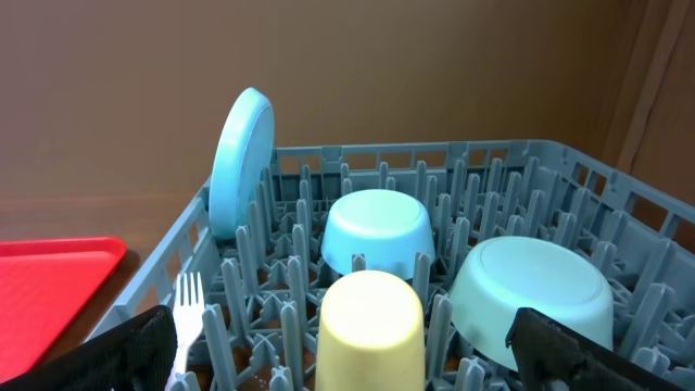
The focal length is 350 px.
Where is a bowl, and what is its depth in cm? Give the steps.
Position in the image: (377, 223)
Edge pixels: (325, 229), (432, 236)
Span in the image = √((432 − 325)² + (236 − 229)²) = 107 px
Real span ≈ 10.3 cm
Depth = focal length × real span ÷ span in the image = 350 × 10.3 ÷ 107 = 33.7 cm
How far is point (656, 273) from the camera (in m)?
0.34
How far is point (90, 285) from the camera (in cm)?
39.6
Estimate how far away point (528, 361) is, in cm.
8.7
